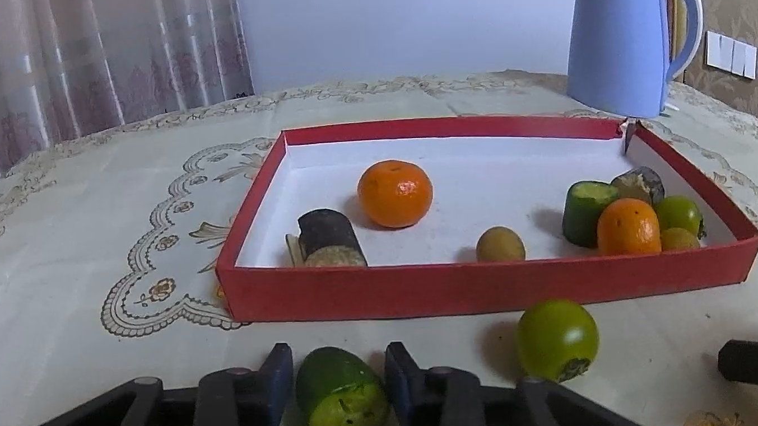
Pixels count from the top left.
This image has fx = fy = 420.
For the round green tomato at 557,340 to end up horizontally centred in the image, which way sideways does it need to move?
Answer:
left
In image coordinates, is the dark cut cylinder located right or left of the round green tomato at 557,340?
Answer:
left
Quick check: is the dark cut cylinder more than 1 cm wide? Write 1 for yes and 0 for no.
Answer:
1
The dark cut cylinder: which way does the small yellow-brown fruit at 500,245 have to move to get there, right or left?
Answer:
left
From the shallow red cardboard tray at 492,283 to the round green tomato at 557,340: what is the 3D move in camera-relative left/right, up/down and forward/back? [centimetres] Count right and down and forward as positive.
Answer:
[+1.6, +1.9, -3.3]
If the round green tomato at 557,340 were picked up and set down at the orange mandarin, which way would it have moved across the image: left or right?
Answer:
left
